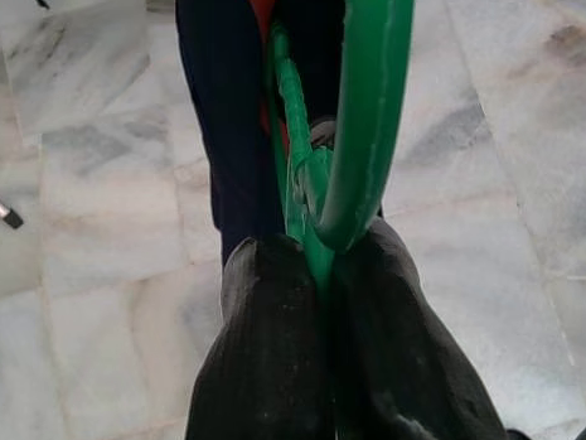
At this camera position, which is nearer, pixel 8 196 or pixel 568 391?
pixel 568 391

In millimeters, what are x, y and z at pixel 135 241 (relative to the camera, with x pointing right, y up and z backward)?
(-291, -40, -936)

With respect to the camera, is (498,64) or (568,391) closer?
(568,391)

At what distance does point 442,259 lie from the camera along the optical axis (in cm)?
89.6

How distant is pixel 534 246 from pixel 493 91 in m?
0.320

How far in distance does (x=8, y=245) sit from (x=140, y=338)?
32.9 cm

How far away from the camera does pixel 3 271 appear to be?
936mm

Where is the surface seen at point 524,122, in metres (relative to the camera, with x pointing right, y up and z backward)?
(0.443, 0.185, -0.982)

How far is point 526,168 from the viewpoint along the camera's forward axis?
3.117 ft

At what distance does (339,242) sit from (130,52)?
113.7 cm

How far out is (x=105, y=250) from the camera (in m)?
0.935

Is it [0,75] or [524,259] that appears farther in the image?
[0,75]

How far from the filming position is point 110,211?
37.78 inches

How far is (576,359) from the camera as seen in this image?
810mm

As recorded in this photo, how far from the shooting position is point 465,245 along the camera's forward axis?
90.3 cm

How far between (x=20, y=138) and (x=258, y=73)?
1.059 meters

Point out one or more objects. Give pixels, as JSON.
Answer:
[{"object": "green hanger", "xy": [376, 72]}]

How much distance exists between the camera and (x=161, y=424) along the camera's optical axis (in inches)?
32.99
